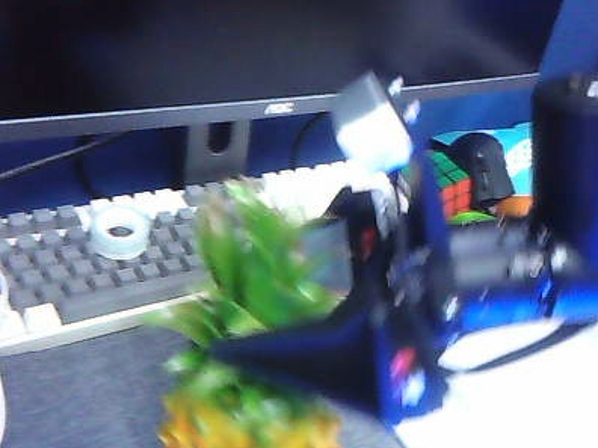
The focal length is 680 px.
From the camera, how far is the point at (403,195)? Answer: Approximately 304 mm
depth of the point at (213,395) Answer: Approximately 346 mm
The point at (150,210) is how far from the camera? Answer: Approximately 627 mm
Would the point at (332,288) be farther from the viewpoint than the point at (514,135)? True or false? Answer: False
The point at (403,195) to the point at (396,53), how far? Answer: Approximately 311 mm
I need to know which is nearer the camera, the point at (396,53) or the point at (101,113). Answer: The point at (101,113)
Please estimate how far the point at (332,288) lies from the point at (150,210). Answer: Approximately 307 mm
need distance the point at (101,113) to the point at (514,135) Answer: Approximately 536 mm
